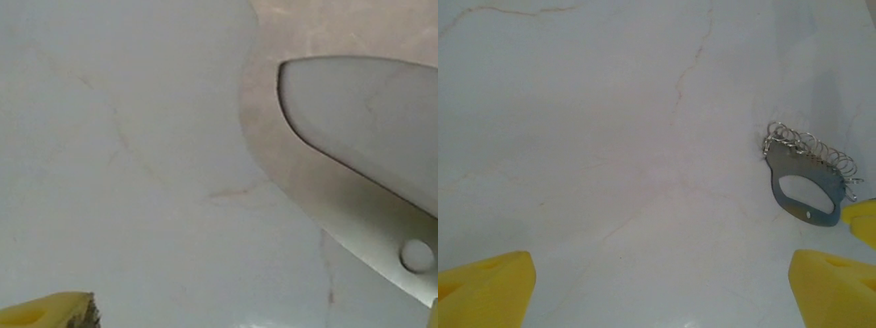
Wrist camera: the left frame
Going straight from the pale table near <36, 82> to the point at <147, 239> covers 74mm.
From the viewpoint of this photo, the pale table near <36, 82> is 195mm away.
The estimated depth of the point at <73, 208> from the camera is 190mm.
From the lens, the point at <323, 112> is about 131mm away.
